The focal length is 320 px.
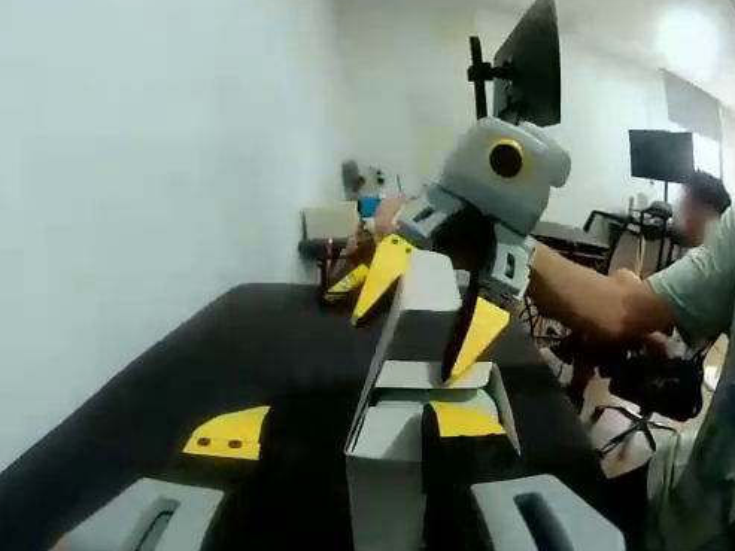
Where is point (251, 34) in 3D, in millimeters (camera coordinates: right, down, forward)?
(-362, -791, 756)

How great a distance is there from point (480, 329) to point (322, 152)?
5.438ft

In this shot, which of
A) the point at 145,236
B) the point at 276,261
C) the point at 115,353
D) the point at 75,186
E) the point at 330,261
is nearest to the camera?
the point at 75,186

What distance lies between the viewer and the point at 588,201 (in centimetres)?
213.7

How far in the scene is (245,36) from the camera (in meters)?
0.724

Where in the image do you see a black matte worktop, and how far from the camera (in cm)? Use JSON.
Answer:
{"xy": [200, 374], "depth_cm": 41.2}

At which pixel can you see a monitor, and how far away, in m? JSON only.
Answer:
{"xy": [528, 55], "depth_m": 0.580}

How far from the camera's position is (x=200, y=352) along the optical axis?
18.48 inches

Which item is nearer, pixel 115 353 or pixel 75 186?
pixel 75 186

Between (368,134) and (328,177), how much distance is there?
2.326 feet

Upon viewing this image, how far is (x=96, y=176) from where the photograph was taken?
33.9 centimetres

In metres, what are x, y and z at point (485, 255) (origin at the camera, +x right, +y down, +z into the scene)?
(0.079, -0.013, 0.200)

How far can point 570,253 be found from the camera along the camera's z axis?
66.9 cm

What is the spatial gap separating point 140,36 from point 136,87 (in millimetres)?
118

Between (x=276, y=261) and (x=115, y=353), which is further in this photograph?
(x=276, y=261)

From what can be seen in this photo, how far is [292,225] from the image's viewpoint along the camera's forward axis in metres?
1.227

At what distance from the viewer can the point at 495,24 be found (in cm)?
171.9

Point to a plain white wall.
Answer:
(81, 136)

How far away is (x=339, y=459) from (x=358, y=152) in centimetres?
227.1

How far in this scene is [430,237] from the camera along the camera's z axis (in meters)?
0.182
